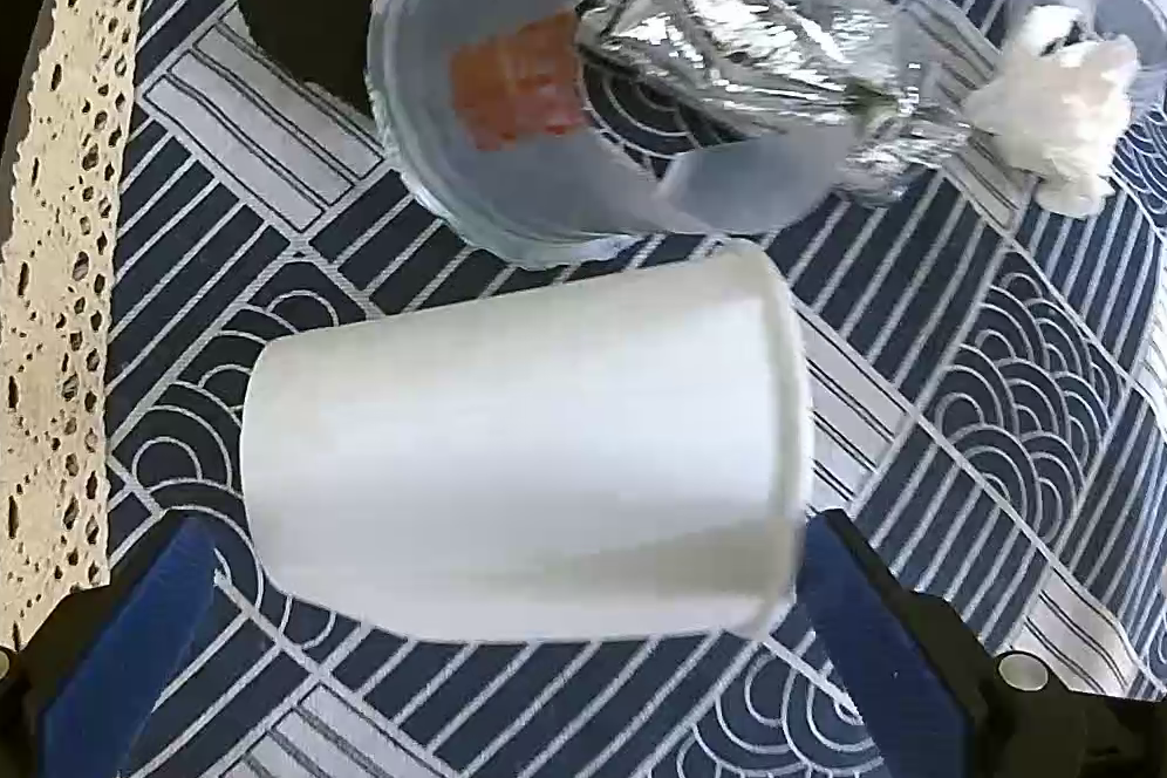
- How wide is the white cup located at 580,457, so I know how far to open the claw, in inches?
= 2.3
